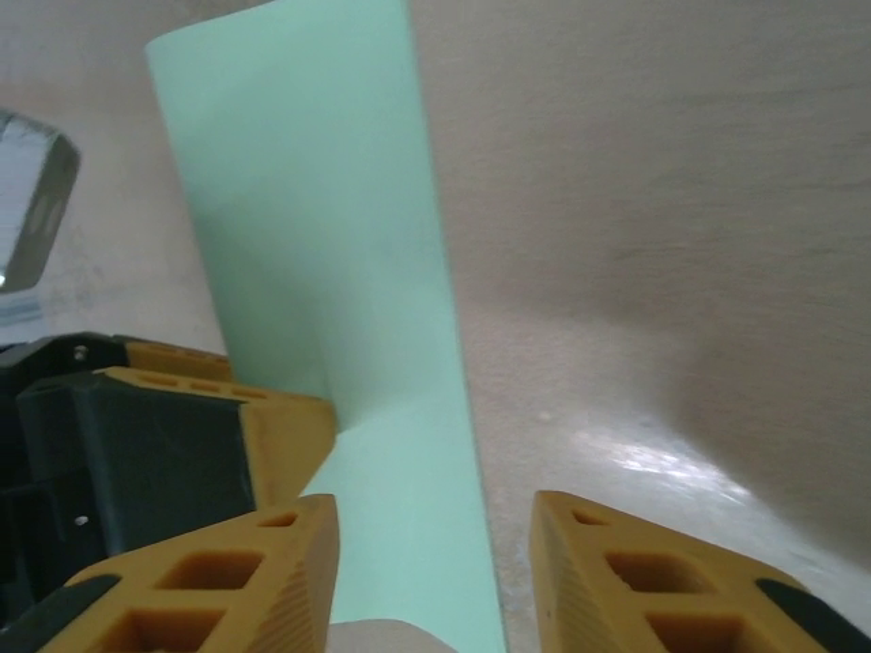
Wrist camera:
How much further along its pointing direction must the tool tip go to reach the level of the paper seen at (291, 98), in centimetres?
About 9.7cm.
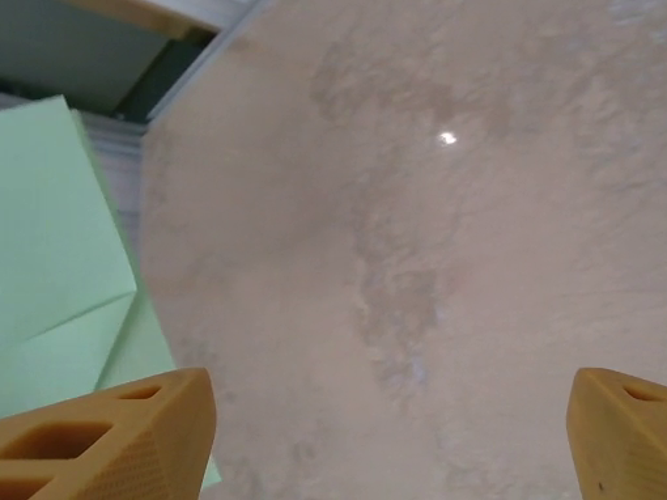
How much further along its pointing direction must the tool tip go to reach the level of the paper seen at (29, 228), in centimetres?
About 12.7cm.
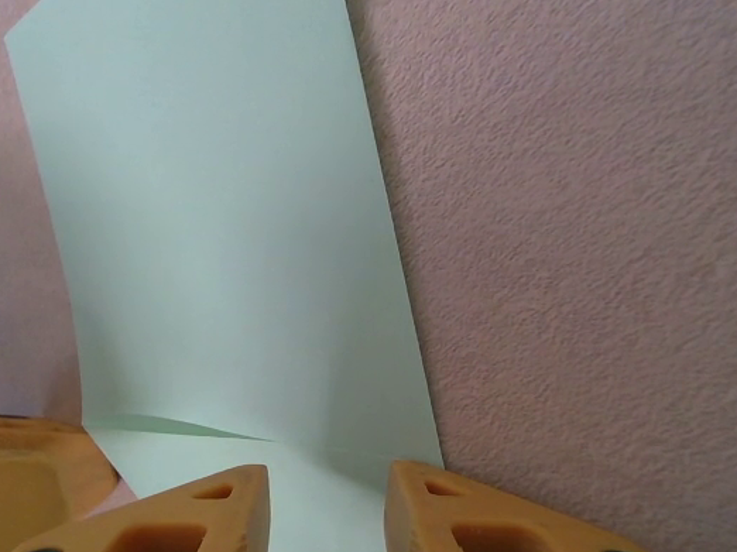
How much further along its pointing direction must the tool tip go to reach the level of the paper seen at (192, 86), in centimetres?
About 4.0cm.
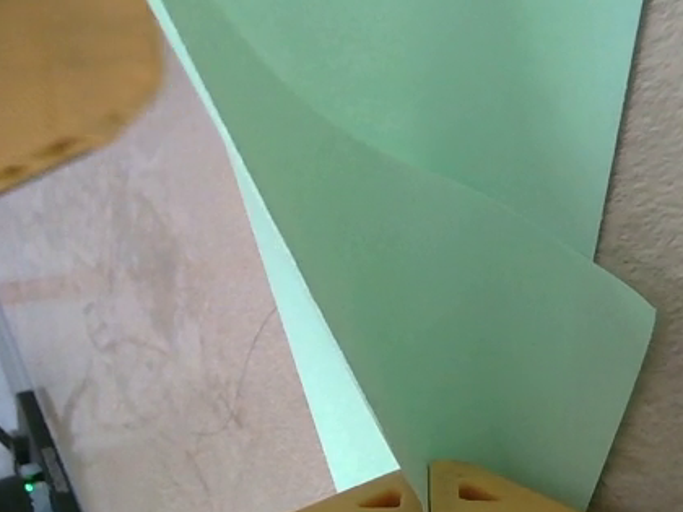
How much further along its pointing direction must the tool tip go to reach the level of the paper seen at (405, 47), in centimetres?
About 2.3cm.
